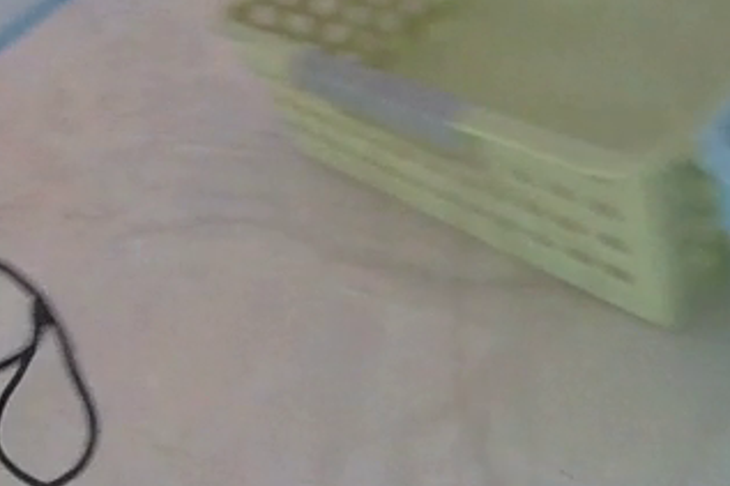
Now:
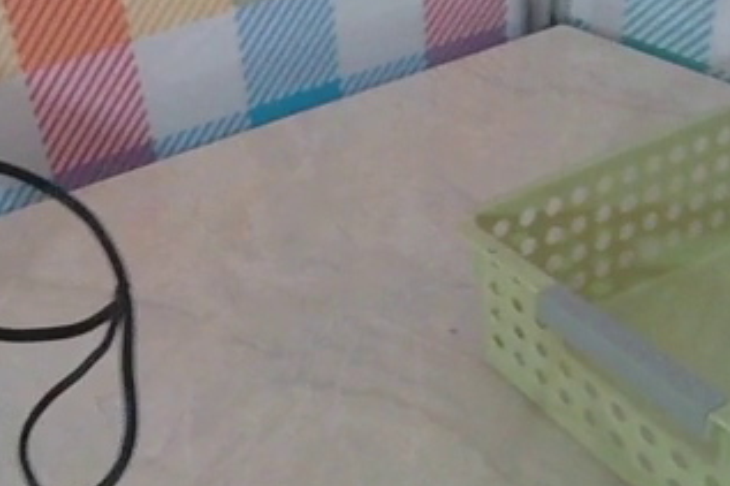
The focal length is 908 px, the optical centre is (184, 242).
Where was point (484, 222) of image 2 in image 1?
[237, 14]
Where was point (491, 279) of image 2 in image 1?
[263, 68]
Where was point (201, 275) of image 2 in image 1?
[29, 165]
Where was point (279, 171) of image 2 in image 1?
[91, 38]
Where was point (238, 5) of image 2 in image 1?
out of view
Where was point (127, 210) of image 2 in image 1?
out of view
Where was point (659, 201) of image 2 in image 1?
out of view
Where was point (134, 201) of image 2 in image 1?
out of view
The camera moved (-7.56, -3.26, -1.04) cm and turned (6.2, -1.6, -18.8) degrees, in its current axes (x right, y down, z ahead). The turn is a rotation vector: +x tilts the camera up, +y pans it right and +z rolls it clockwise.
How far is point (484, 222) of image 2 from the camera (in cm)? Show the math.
Match in image 1: (237, 14)
Lens distortion: small
Without the rotation = (237, 14) rotated by (-6.2, 1.6, 18.8) degrees = (315, 146)
Parallax in x = 315 - 484 = -169 px
Pixels from centre = 315 - 184 = 131 px
Depth = (focal length * move right - pixels from centre * move ahead) / parallax = (908 * (-7.56) - 131 * (-1.04)) / (-169) = (-6864.48 - (-136.24)) / (-169) = -6728.24 / (-169) = 39.8 cm
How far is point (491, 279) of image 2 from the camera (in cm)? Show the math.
Match in image 1: (263, 68)
Lens distortion: small
Without the rotation = (263, 68) rotated by (-6.2, 1.6, 18.8) degrees = (323, 204)
Parallax in x = 323 - 491 = -168 px
Pixels from centre = 323 - 184 = 139 px
Depth = (focal length * move right - pixels from centre * move ahead) / parallax = (908 * (-7.56) - 139 * (-1.04)) / (-168) = (-6864.48 - (-144.56)) / (-168) = -6719.92 / (-168) = 40.0 cm
